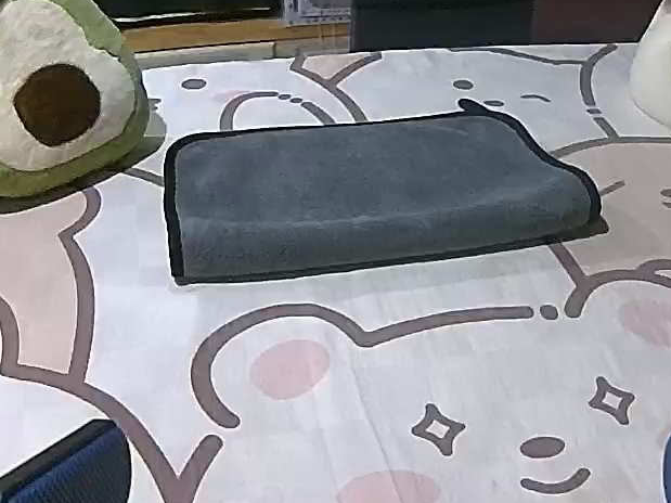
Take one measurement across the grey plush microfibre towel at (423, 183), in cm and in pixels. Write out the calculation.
True size ≈ 30.2 cm
Edges: (165, 216), (573, 165)
Size in pixels = √((573 − 165)² + (216 − 165)²) = 411 px
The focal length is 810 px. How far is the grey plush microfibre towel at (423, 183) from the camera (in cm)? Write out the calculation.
Distance = focal length × true size / size in pixels = 810 × 30.2 / 411 = 59.5 cm
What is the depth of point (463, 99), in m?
0.752
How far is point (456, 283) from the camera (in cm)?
52.3
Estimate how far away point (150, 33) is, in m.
2.223
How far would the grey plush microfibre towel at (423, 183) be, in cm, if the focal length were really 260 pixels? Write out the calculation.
Distance = focal length × true size / size in pixels = 260 × 30.2 / 411 = 19.1 cm
